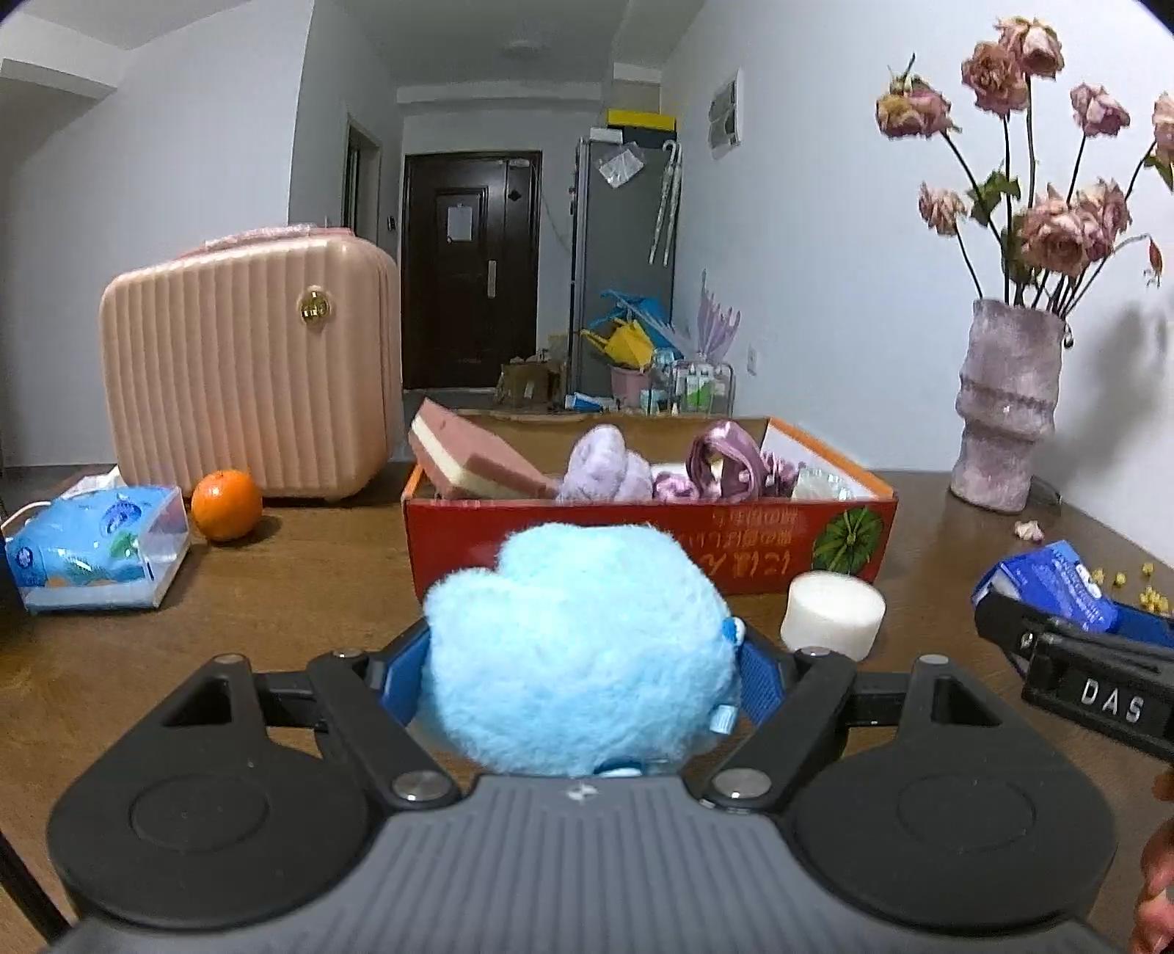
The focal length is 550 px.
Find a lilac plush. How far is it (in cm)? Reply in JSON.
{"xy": [606, 467], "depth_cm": 36.3}
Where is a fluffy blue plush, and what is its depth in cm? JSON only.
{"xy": [580, 654], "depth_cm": 11.5}
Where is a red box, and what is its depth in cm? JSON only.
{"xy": [489, 526], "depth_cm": 31.3}
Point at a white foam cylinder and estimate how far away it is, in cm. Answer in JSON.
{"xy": [833, 613], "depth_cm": 27.9}
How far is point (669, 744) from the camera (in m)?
0.114
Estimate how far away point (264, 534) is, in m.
0.403
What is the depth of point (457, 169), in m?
4.073
